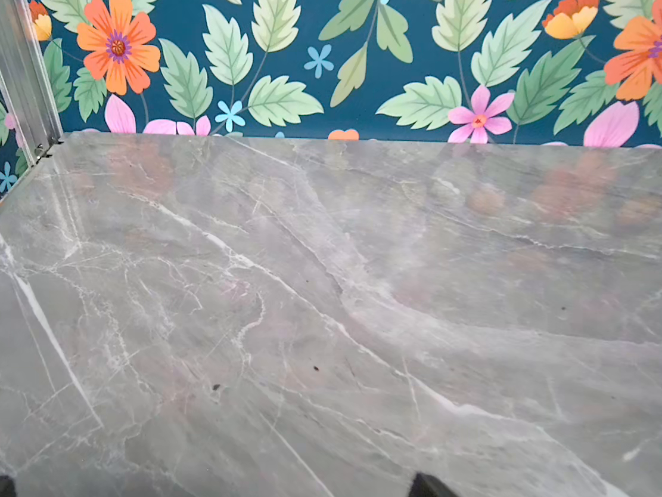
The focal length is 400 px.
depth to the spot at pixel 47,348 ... 199 mm
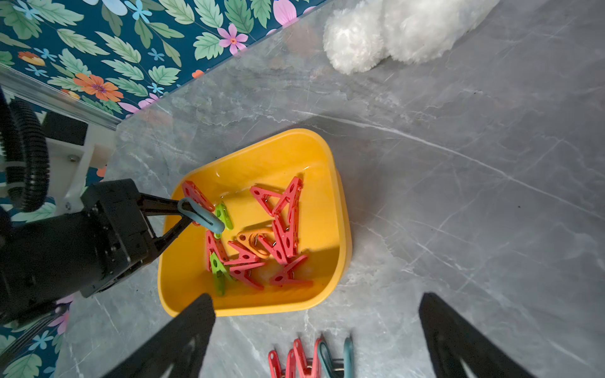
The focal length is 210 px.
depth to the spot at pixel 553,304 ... 162 mm
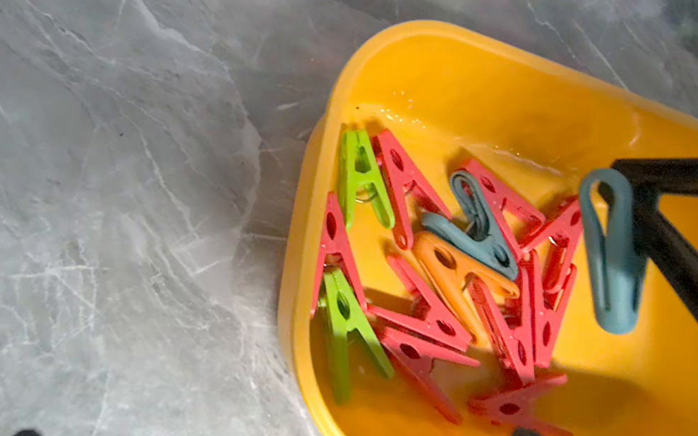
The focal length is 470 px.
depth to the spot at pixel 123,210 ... 201 mm
